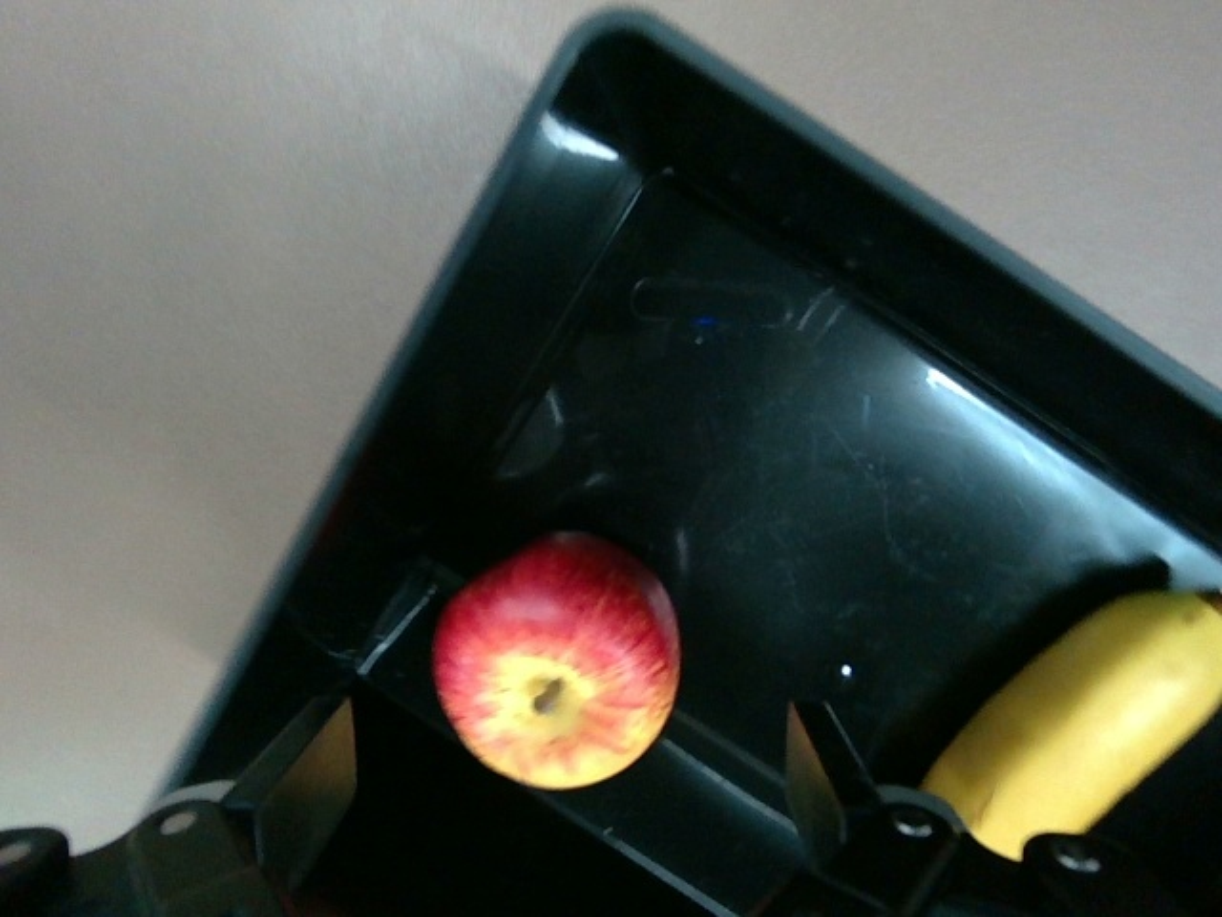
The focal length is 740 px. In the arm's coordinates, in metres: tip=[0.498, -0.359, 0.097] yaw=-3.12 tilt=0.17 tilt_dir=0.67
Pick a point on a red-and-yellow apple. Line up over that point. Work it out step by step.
Red-and-yellow apple: at (556, 661)
Where the gripper would land: (598, 667)
Gap right in the image ≈ -0.011 m
Gap up in the image ≈ 0.001 m
Image right, in the arm's axes = (cos(yaw), sin(yaw)) = (cos(-3.12), sin(-3.12)) = (-1.000, -0.022)
Image up, in the arm's axes = (-sin(yaw), cos(yaw)) = (0.022, -1.000)
Move = gap right × image right + gap up × image up = -0.011 × (-1.000, -0.022) + 0.001 × (0.022, -1.000) = (0.011, -0.001) m
New position = tip + move = (0.498, -0.359) + (0.011, -0.001) = (0.509, -0.360) m
Length of the move = √(0.011² + (-0.001)²) = 0.011 m
Lined up before the move (within 0.02 m)? 0.011 < 0.02, so yes
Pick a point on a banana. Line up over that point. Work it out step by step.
Banana: at (1091, 715)
Where the gripper would land: (598, 667)
Gap right in the image ≈ 0.142 m
Gap up in the image ≈ -0.023 m
Image right, in the arm's axes = (cos(yaw), sin(yaw)) = (cos(-3.12), sin(-3.12)) = (-1.000, -0.022)
Image up, in the arm's axes = (-sin(yaw), cos(yaw)) = (0.022, -1.000)
Move = gap right × image right + gap up × image up = 0.142 × (-1.000, -0.022) + (-0.023) × (0.022, -1.000) = (-0.143, 0.020) m
New position = tip + move = (0.498, -0.359) + (-0.143, 0.020) = (0.355, -0.339) m
Length of the move = √((-0.143)² + 0.020²) = 0.144 m
Lined up before the move (within 0.02 m)? 0.144 ≥ 0.02, so no
